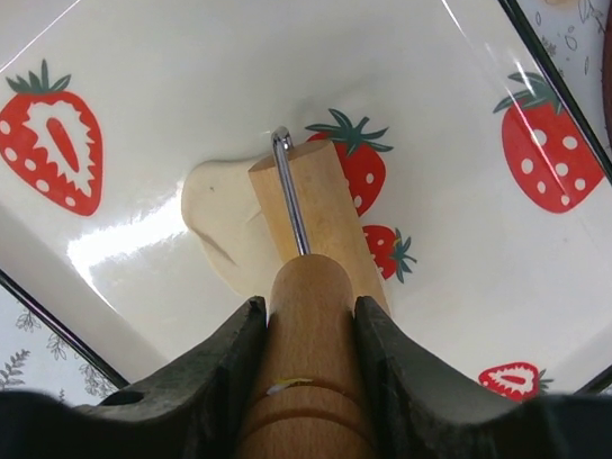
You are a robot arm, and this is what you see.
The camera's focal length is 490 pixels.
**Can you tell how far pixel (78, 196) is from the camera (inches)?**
9.2 inches.

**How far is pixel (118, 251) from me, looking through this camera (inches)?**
9.5 inches.

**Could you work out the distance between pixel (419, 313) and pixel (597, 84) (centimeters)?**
The distance is about 15.4 centimeters.

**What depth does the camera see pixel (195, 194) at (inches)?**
9.4 inches.

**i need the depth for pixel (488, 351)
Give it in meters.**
0.280 meters or so.

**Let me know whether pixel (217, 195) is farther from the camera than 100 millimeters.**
Yes.

